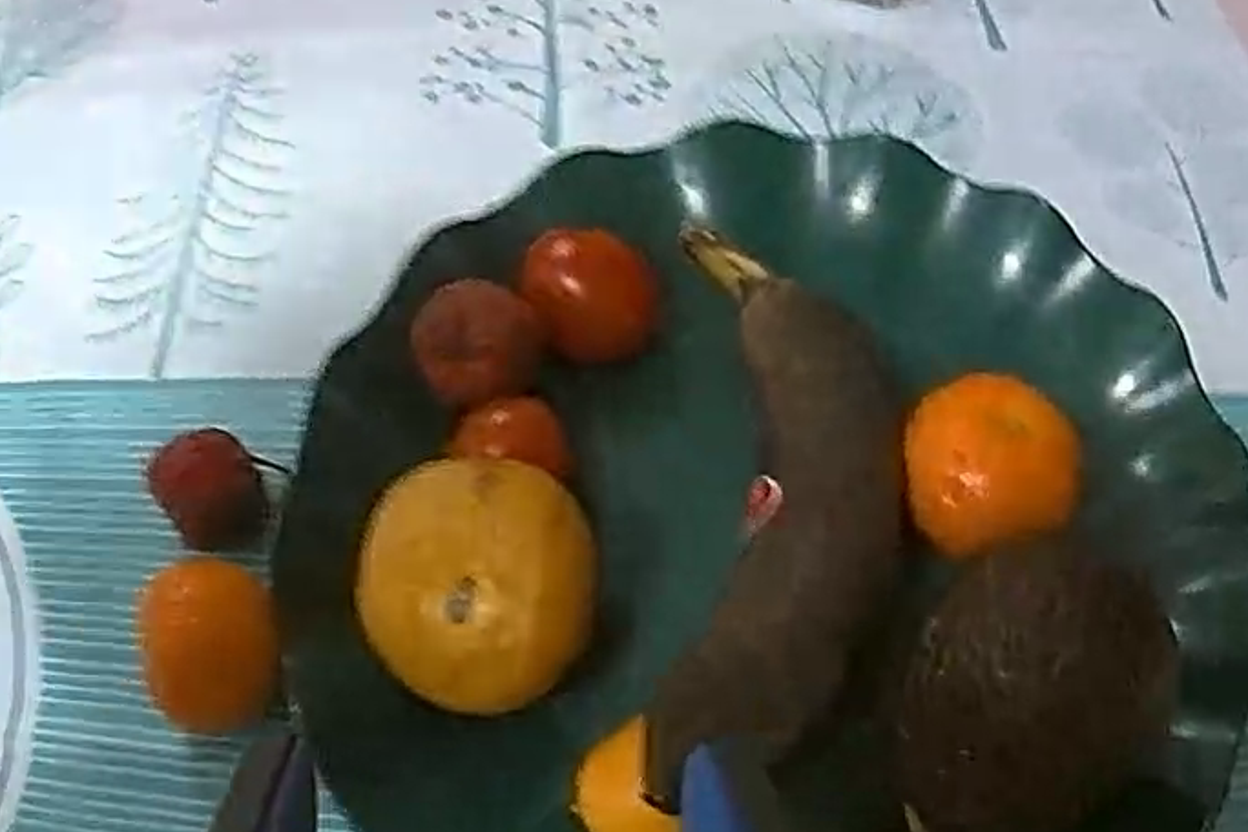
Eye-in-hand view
Input: Which side of the dark red fruit located at (203, 478), right or left in the image, would need padding to protect it from a sideways knock against the small red tomato located at (599, 298)?
Output: right
Input: Left or right: which direction should I push the dark green plate located at (964, 274) to close its gap with the photo's centre line?
Output: left
Input: A horizontal line sweeps down the photo from the top edge. Which of the dark red fruit located at (203, 478) or the small red tomato located at (599, 298) does it touch first?
Output: the small red tomato
